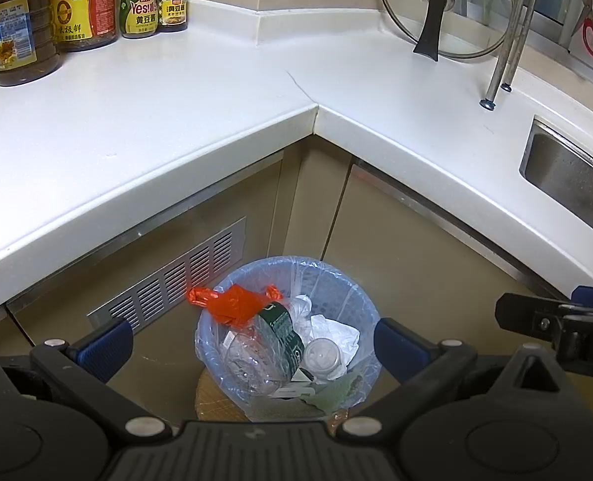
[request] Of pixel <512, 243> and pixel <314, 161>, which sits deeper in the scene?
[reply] pixel <314, 161>
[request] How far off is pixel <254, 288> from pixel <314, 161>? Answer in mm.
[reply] 212
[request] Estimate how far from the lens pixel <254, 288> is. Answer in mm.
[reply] 569
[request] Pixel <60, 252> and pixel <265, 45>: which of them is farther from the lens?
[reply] pixel <265, 45>
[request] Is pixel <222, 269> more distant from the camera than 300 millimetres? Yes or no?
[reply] Yes.
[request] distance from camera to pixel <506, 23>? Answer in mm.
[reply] 689
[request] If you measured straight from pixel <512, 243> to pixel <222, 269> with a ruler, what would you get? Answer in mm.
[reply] 369
